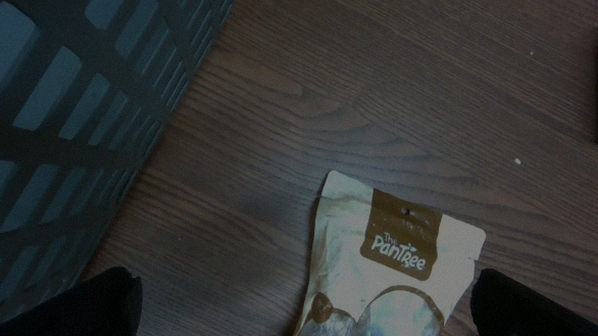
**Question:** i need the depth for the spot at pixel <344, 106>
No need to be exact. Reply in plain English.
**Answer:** Close to 0.30 m.

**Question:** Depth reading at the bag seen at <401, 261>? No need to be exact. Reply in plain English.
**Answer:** Roughly 0.28 m from the viewpoint.

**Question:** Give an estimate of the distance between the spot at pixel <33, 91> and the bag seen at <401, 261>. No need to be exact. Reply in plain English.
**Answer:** approx 0.27 m

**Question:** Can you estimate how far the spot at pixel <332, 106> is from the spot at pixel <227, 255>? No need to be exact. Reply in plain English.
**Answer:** Looks like 0.16 m.

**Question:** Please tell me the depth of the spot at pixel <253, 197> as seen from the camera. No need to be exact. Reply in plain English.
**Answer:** Roughly 0.29 m.

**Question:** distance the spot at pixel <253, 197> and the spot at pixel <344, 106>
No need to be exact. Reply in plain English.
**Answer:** My estimate is 0.12 m.

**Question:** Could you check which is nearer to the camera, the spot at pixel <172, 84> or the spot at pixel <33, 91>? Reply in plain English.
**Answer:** The spot at pixel <33, 91> is the nearer one.

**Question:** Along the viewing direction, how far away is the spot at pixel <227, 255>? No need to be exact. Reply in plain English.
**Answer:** Approximately 0.28 m.

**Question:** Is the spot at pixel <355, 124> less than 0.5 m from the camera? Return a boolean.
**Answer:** true

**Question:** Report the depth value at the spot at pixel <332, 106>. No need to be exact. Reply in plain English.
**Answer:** 0.30 m or so.

